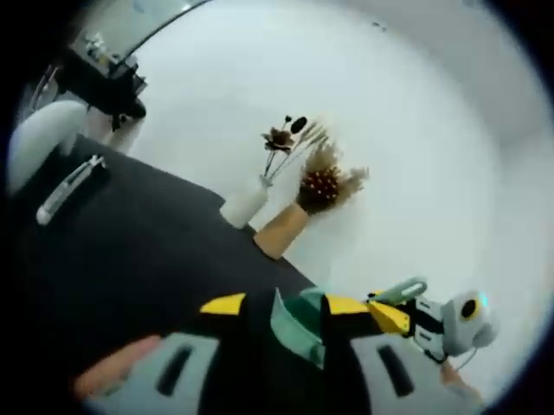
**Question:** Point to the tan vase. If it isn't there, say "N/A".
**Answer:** (280, 229)

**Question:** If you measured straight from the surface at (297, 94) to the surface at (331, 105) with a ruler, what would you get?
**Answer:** Approximately 14.2 centimetres.

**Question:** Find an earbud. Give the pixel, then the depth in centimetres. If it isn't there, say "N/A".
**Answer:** N/A

